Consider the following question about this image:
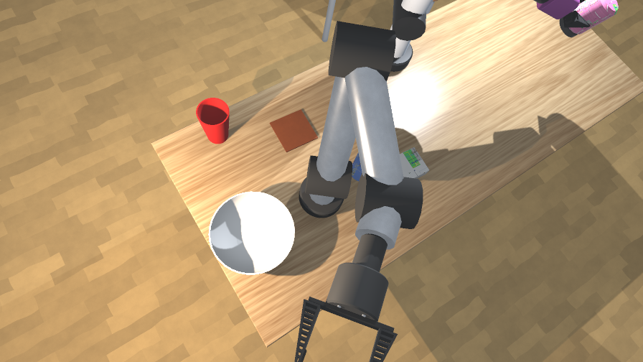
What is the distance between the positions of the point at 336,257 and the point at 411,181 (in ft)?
1.208

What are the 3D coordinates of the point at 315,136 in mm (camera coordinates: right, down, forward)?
(-15, -112, 1039)

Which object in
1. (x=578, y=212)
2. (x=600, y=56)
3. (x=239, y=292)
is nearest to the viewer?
(x=239, y=292)

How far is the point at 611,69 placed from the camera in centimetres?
125.3

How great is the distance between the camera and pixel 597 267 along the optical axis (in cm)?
175.0

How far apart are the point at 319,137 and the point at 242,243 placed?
1.066 ft

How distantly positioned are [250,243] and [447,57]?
2.500ft

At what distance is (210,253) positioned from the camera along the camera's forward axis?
61.79 inches

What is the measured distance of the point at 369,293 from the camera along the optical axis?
1.774 feet

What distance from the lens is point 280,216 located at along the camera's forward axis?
3.049ft

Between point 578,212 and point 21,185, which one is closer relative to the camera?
point 21,185

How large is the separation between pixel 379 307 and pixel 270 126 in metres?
0.612

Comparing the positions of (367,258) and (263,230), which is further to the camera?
(263,230)

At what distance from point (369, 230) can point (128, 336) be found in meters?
1.206

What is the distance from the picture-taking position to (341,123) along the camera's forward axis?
0.705 m

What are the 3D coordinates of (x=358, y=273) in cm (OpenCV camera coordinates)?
(4.9, 12.2, 55.1)

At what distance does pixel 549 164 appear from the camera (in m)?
1.906

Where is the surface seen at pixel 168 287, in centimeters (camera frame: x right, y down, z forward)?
(-55.6, 38.7, 150.7)

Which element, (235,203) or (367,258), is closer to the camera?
(367,258)

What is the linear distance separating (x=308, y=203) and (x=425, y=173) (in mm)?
308

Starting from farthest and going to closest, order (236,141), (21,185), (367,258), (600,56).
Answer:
(21,185) > (600,56) > (236,141) > (367,258)

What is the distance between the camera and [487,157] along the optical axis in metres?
1.086

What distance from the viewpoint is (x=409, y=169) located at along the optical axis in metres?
1.014
